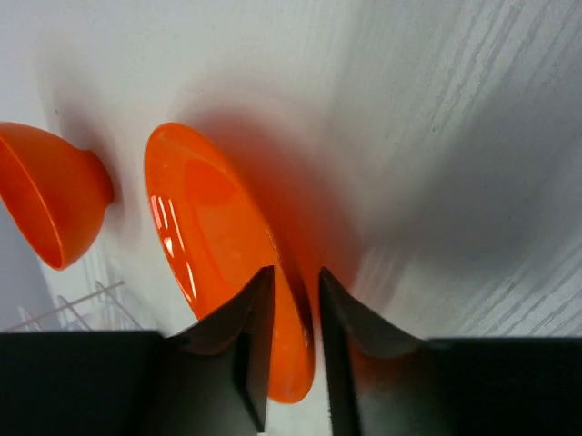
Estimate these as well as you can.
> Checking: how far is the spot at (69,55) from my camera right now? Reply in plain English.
24.0 cm or so.
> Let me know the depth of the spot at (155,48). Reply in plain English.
Depth: 18.1 cm.
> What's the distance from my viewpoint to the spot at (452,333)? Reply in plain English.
The spot at (452,333) sits about 13.9 cm away.
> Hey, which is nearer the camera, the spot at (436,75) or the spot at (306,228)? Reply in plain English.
Should be the spot at (436,75).
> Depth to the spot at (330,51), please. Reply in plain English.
12.3 cm from the camera.
